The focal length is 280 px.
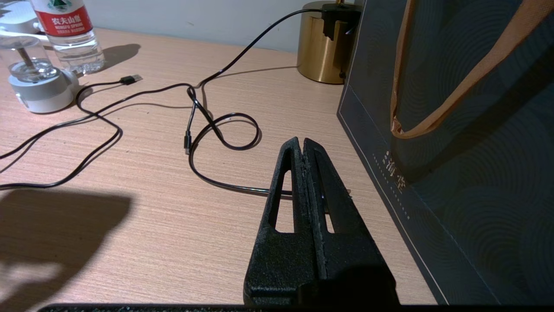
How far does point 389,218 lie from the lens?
0.289 meters

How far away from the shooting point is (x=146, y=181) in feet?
0.980

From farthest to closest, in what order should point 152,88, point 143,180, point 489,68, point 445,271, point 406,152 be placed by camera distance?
point 152,88, point 143,180, point 406,152, point 445,271, point 489,68

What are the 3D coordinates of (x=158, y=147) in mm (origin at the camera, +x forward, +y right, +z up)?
(338, -146, 14)

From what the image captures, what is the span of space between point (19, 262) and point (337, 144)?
1.097ft

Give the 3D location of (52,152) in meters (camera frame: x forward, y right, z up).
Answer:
(0.322, -0.262, 0.007)

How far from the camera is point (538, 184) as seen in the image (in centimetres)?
14.4

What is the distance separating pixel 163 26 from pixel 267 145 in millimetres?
402

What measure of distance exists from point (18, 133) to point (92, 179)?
141mm

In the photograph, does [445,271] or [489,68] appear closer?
[489,68]

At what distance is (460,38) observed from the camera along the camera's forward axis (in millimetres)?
180

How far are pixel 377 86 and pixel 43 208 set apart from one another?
1.150ft

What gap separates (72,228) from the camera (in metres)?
0.255

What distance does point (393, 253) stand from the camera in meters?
0.260

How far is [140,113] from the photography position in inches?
15.20

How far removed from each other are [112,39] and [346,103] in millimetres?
489

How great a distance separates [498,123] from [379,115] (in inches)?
5.30

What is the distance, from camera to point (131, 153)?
328 mm

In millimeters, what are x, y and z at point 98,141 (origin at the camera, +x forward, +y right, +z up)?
(339, -220, 21)

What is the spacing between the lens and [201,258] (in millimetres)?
241

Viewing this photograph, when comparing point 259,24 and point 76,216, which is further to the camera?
point 259,24

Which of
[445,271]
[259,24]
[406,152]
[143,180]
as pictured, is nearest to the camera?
[445,271]

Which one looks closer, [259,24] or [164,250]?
[164,250]
